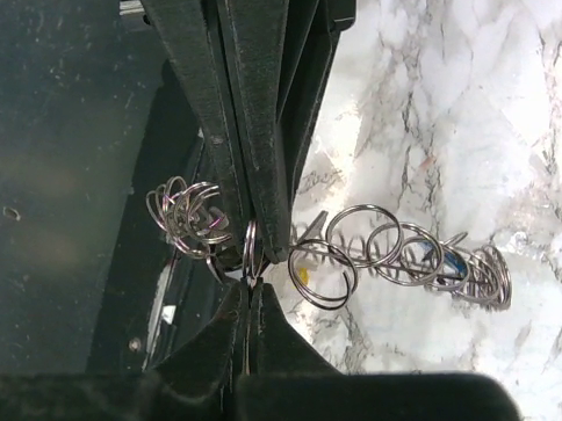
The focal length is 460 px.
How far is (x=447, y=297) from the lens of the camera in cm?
32.1

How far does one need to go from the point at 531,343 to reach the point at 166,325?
0.921 ft

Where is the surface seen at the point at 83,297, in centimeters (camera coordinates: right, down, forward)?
(-18.5, 8.1, 41.8)

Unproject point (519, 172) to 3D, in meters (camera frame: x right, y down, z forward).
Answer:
(0.165, -0.026, 0.318)

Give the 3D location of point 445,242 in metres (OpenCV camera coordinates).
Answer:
(0.117, 0.023, 0.324)

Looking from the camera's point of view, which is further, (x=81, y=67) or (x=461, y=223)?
(x=81, y=67)

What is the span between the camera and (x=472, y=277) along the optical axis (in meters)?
0.315

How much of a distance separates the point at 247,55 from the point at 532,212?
276mm

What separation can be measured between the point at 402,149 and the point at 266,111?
0.832 ft

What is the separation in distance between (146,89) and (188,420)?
41.7cm

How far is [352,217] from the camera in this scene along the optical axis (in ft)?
1.150

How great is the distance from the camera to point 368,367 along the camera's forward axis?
1.088ft

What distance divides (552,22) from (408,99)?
0.107 meters

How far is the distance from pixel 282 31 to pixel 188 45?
21mm

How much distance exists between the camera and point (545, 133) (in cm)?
31.6

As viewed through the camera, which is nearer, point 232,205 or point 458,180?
point 232,205

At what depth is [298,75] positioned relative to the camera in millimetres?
148

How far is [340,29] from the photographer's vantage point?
6.17 inches

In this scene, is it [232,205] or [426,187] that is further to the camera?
[426,187]

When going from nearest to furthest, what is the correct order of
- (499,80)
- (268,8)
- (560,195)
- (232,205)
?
(268,8), (232,205), (560,195), (499,80)

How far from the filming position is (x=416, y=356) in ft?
1.059

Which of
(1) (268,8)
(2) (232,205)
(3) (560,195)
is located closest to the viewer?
(1) (268,8)

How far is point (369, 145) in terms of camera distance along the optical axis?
0.353m
